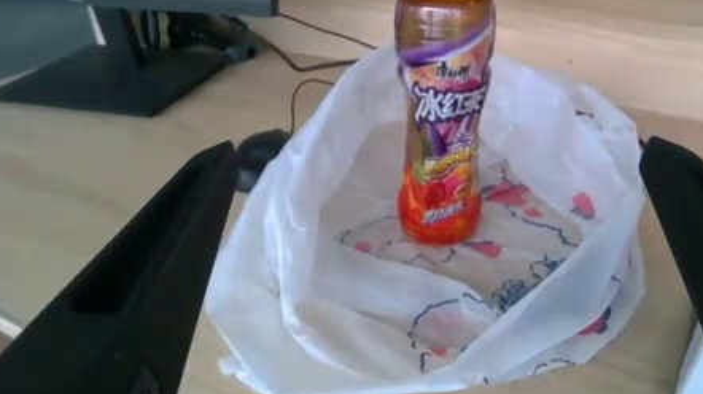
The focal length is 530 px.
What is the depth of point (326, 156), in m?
0.407
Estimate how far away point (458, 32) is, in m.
0.317
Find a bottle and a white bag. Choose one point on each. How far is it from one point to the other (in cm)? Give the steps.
Bottle: pixel (444, 3), depth ≈ 31.5 cm
White bag: pixel (360, 315), depth ≈ 33.5 cm
Gap in the image plane ≈ 19.8 cm
Depth gap = 33.5 − 31.5 = 2.0 cm
Straight-line distance = √(gap in the image plane² + depth gap²) = √(19.8² + 2.0²) = 19.9 cm
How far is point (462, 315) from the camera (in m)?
0.336
